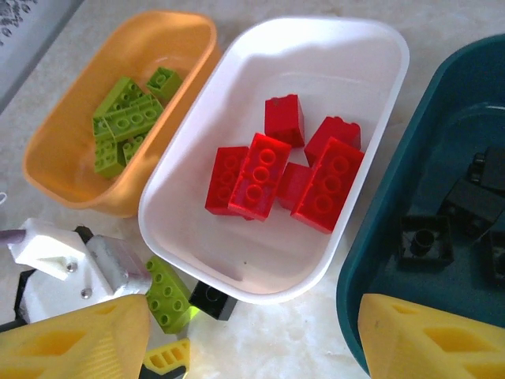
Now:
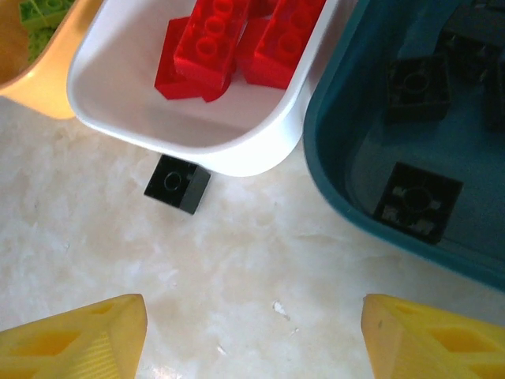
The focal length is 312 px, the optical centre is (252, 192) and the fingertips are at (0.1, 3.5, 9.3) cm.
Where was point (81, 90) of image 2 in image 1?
[149, 217]
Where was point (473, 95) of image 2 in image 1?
[472, 245]
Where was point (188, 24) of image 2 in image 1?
[240, 174]
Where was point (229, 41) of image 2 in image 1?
[272, 187]
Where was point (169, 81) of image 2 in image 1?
[217, 205]
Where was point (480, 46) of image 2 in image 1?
[475, 218]
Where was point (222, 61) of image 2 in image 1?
[266, 204]
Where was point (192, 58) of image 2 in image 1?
[242, 202]
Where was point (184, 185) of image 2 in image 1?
[223, 299]
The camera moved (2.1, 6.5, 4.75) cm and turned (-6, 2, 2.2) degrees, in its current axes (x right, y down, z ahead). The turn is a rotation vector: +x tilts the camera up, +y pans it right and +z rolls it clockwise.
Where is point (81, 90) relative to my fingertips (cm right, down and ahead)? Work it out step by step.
In image 1: (149, 217)
Lens distortion: small
Without the rotation = (149, 217) rotated by (6, -2, -2.2) degrees = (138, 189)
Shift in y = 189 - 90 = 99 px
Pixels from centre = 189 - 192 = -3 px
Depth = (focal length * move down - pixels from centre * move ahead) / shift = (312 * 6.5 - (-3) * 4.75) / 99 = (2028 - (-14.25)) / 99 = 2042.25 / 99 = 20.6 cm
Right of the camera ≈ -11.4 cm
Down from the camera ≈ -6.9 cm
Offset = (right, down, depth) - fingertips = (-11.4, -6.9, 20.6) - (0.1, 3.5, 9.3) = (-11.5, -10.4, 11.3) cm
Would the fingertips close on that exact spot? no
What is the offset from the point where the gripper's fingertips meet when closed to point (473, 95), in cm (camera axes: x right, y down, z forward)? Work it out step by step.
In image 1: (472, 245)
Lens distortion: small
Without the rotation = (472, 245) rotated by (6, -2, -2.2) degrees = (455, 203)
Shift in y = 203 - 95 = 108 px
Pixels from centre = 203 - 192 = 11 px
Depth = (focal length * move down - pixels from centre * move ahead) / shift = (312 * 6.5 - 11 * 4.75) / 108 = (2028 - 52.25) / 108 = 1975.75 / 108 = 18.3 cm
Right of the camera ≈ 13.1 cm
Down from the camera ≈ -5.8 cm
Offset = (right, down, depth) - fingertips = (13.1, -5.8, 18.3) - (0.1, 3.5, 9.3) = (13.0, -9.3, 9.0) cm
Would the fingertips close on that exact spot? no
